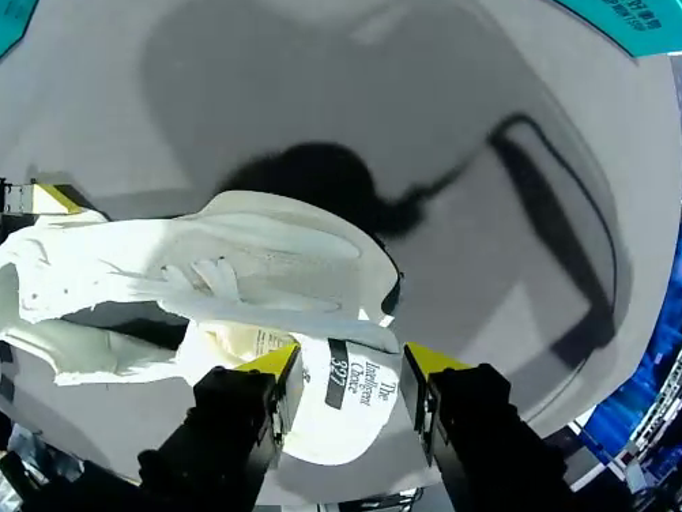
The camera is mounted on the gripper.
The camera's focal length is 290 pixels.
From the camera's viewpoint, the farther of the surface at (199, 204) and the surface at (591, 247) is the surface at (591, 247).
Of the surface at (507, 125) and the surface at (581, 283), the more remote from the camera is the surface at (581, 283).
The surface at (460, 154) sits 0.179 m from the camera.
